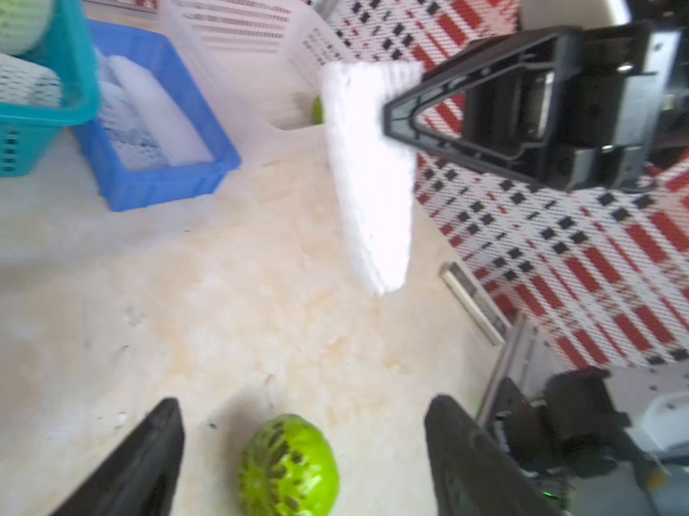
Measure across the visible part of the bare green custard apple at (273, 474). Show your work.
Real size ≈ 7.0 cm
Edge pixels: (238, 474), (337, 474)
Apparent size = 337 - 238 = 99 px
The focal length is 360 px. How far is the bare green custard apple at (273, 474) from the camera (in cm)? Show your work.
Depth = focal length * real size / apparent size = 360 * 7.0 / 99 = 25.5 cm
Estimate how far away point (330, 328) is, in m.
0.41
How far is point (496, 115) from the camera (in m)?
0.18
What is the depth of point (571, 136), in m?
0.16
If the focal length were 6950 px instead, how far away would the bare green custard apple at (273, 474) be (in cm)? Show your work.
Depth = focal length * real size / apparent size = 6950 * 7.0 / 99 = 491.4 cm
